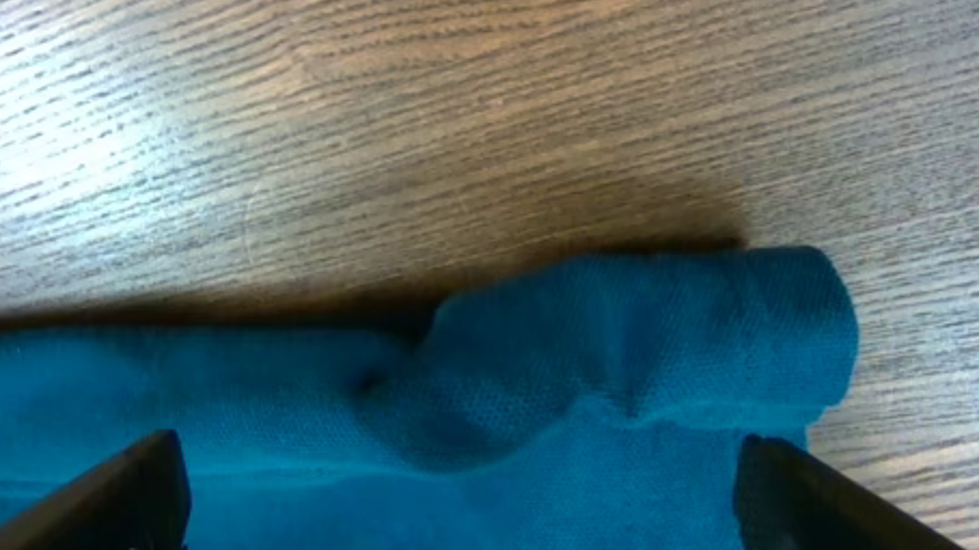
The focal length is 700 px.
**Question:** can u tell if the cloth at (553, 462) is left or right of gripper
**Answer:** right

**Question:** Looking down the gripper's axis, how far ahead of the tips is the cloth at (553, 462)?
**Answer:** about 2.0 inches

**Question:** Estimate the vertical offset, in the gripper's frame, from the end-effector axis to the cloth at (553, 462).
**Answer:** down 1.9 inches

